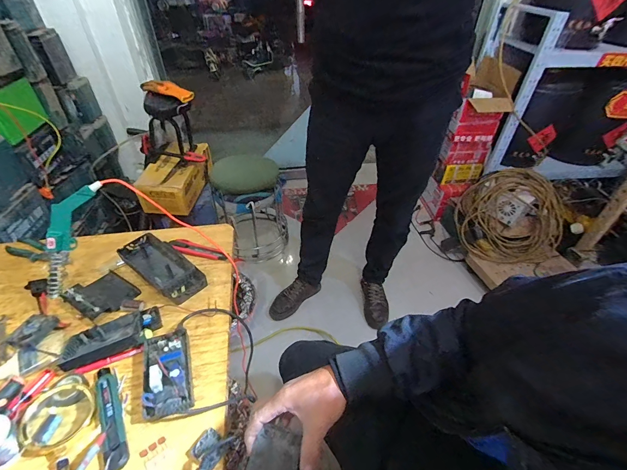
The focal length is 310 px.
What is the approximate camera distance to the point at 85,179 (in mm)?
1279

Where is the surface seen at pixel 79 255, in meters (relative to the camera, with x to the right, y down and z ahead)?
(-0.548, 0.049, 0.725)

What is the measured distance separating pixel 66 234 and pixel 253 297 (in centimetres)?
73.8

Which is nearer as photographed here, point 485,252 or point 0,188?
point 0,188

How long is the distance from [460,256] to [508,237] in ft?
0.701

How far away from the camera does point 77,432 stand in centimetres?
45.4

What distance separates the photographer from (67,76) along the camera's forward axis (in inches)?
50.18

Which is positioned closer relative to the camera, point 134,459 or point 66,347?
point 134,459

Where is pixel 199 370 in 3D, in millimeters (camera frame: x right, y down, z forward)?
(-200, 237, 541)

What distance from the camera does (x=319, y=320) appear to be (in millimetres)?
1296

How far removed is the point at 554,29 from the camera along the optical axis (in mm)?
1119

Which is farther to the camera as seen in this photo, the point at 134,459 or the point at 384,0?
the point at 384,0

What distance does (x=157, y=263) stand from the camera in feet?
2.261

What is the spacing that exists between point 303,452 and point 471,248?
126.5 cm

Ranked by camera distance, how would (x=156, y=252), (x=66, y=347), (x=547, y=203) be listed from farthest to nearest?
(x=547, y=203) → (x=156, y=252) → (x=66, y=347)

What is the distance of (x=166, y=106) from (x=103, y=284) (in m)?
0.951

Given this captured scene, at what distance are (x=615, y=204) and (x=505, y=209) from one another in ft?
1.187

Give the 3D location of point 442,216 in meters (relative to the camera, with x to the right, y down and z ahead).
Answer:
(0.704, -0.099, 1.685)

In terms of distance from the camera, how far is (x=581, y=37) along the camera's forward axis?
1.196 metres

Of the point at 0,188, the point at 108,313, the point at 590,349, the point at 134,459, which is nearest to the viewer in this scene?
the point at 590,349

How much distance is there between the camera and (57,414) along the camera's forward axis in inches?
18.64

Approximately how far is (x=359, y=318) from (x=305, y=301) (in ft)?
0.765

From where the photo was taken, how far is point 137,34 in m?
1.373
